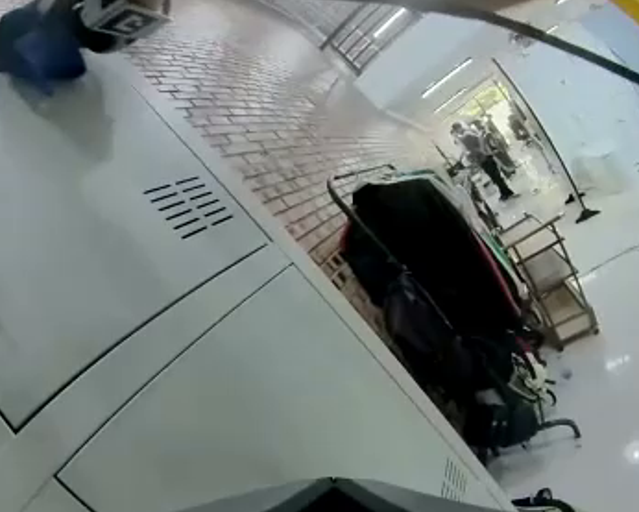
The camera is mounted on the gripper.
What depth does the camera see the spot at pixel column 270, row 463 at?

15.7 cm

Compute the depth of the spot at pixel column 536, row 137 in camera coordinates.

308.0 cm

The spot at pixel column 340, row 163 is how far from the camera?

186.9 cm

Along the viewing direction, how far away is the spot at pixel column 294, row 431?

18.3 cm

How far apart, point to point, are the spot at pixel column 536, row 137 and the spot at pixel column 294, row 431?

438.4 cm

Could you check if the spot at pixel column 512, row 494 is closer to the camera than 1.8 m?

Yes

